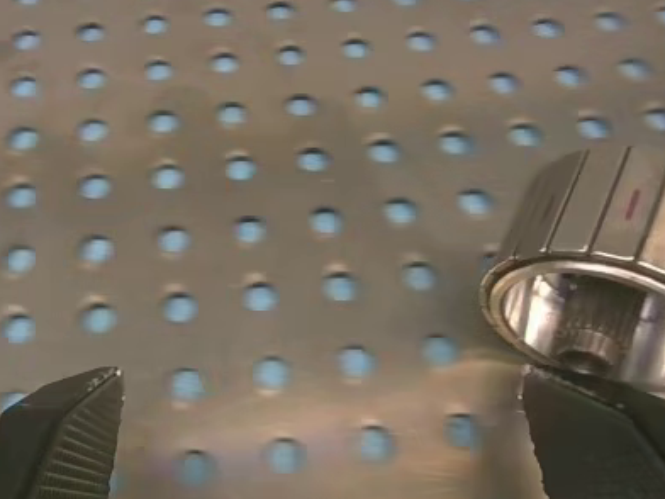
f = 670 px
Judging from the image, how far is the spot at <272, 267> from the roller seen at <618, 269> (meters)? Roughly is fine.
About 0.06 meters

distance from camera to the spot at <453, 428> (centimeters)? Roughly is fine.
About 12 centimeters

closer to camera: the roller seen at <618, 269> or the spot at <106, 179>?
The roller seen at <618, 269>

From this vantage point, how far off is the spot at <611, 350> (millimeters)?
About 123 millimeters

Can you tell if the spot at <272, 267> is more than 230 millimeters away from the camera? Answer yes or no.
No

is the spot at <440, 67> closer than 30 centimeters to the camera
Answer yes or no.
Yes

